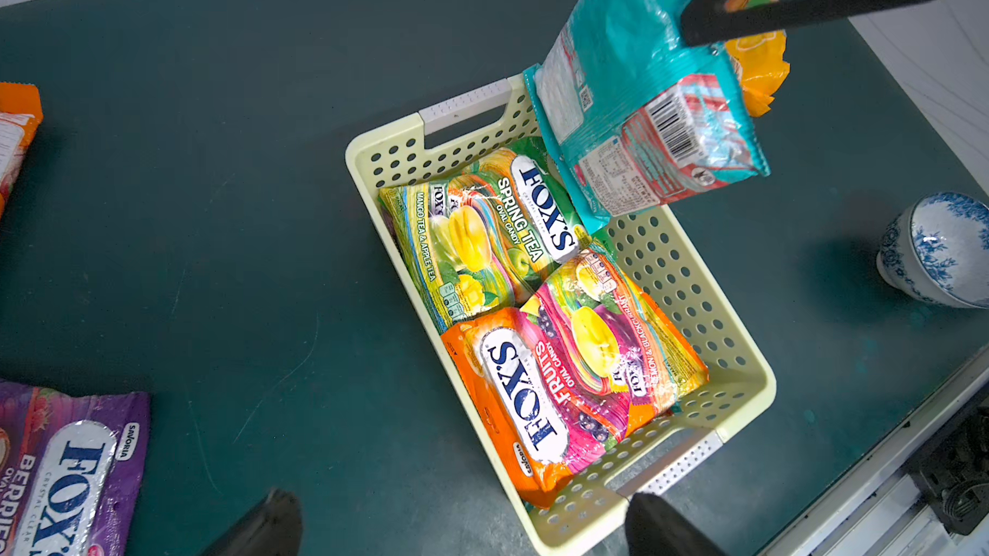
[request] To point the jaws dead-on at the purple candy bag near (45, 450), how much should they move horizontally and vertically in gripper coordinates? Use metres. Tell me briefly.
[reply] Move 0.268 metres left and 0.093 metres down.
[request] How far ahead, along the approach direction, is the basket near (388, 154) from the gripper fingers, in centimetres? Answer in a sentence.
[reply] Ignoring sideways offset, the basket near (388, 154) is ahead of the fingertips along the gripper's axis by 23.5 centimetres.
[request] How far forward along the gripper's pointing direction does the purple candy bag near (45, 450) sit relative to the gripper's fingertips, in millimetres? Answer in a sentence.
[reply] The fingertips would come level with the purple candy bag near (45, 450) after a forward move of 107 millimetres.
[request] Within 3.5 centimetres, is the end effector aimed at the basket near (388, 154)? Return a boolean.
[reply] False
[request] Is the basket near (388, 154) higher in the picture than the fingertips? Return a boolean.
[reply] True.
